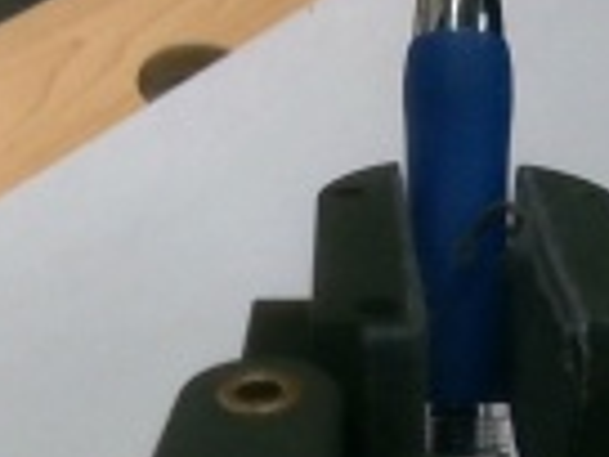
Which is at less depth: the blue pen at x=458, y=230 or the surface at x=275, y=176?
blue pen at x=458, y=230
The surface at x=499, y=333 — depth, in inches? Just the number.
4
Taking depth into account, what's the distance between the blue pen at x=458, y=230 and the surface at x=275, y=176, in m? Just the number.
0.27
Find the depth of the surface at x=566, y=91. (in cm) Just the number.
41
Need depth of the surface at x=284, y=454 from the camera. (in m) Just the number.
0.07
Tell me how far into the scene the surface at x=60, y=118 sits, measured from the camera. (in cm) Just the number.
41
